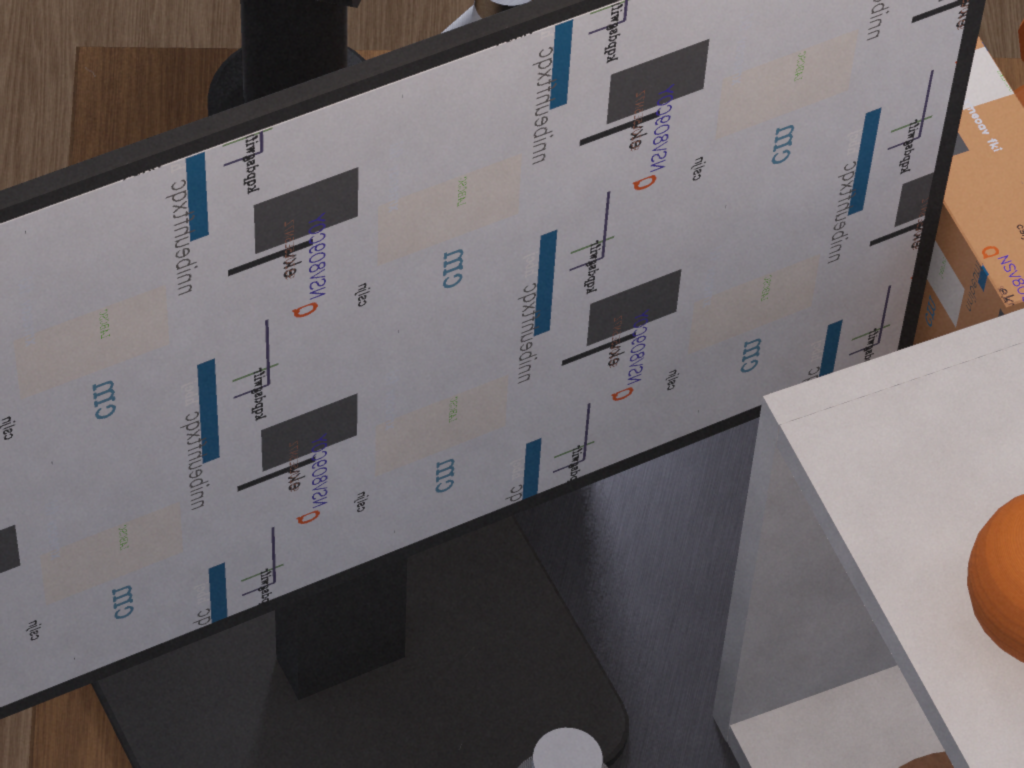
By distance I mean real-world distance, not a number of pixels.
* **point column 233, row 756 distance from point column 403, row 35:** 1.24 metres.
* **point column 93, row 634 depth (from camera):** 1.63 metres.
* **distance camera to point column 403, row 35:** 2.92 metres.
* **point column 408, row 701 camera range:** 1.78 metres.
